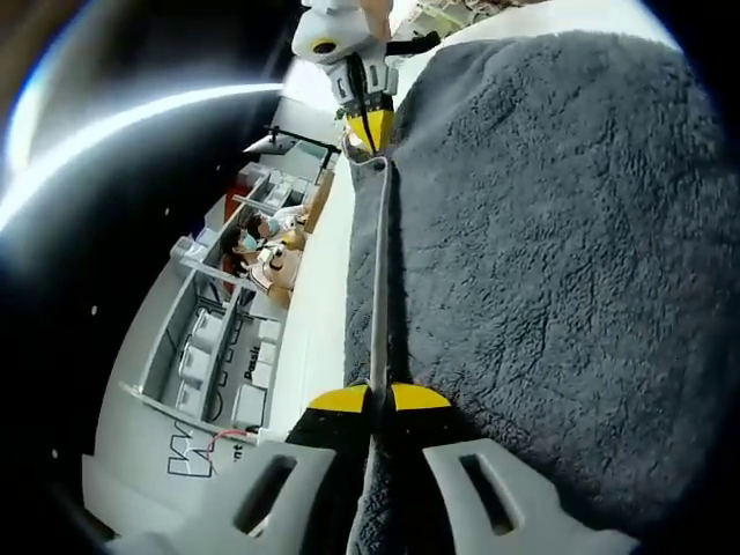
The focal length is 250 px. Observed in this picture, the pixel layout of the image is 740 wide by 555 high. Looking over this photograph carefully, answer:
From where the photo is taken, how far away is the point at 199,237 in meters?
2.43

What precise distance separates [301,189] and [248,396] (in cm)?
372.4

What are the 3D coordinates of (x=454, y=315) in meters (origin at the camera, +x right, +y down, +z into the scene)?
(0.035, 0.017, 0.102)

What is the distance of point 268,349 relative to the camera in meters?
2.22

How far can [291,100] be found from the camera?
4203 mm

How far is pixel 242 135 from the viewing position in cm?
358.9

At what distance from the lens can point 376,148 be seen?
23.7 cm

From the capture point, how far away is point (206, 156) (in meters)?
2.74

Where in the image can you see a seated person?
(250, 242)

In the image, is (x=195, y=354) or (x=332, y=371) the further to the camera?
(x=195, y=354)

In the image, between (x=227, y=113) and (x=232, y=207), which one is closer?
(x=227, y=113)

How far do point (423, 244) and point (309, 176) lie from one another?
17.077 ft

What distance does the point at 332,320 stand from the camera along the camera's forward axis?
0.30 metres

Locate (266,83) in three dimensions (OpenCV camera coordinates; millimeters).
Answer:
(-2029, -3610, 3159)

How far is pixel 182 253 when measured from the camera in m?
2.11

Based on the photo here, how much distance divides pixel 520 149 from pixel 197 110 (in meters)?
3.63

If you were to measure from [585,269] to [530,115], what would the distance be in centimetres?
8.3

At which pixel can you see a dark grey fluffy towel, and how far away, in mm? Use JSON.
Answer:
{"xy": [555, 243], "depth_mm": 64}
